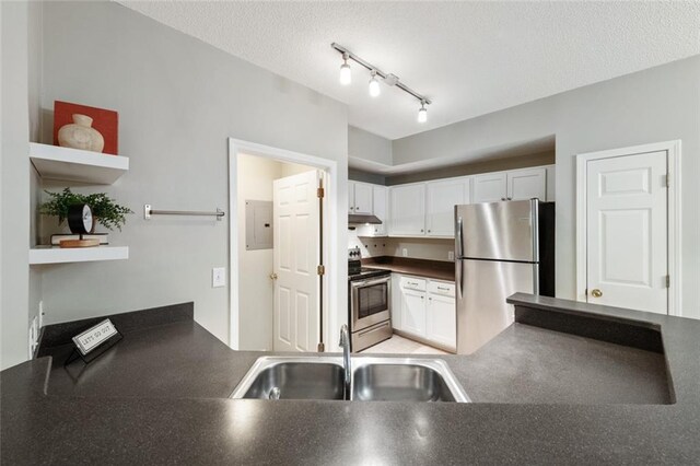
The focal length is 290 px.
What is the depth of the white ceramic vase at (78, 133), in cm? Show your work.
Edge pixels: (57, 138), (104, 138)
Actual size: about 19.5 cm
Apparent size = 104 - 57 = 47 px
Distance = focal length * actual size / apparent size = 290 * 19.5 / 47 = 120.3 cm
